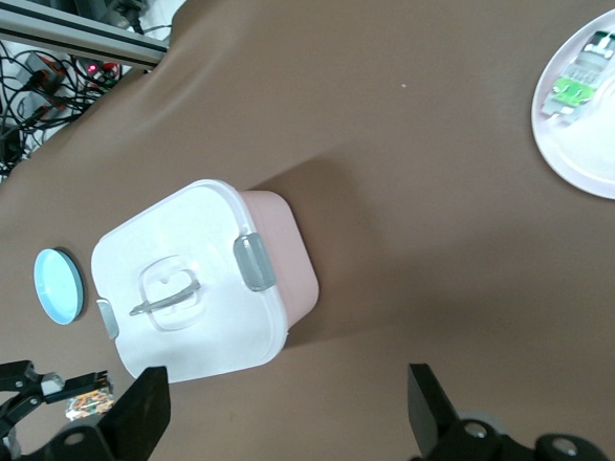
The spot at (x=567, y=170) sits 41.3 cm from the camera.
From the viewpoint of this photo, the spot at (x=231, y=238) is 47.4 cm away.
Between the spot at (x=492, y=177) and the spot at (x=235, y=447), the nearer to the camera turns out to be the spot at (x=492, y=177).
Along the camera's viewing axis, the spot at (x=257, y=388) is 71.0 cm out.
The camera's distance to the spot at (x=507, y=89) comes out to 43.9 cm.
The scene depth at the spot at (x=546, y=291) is 45.2 cm.
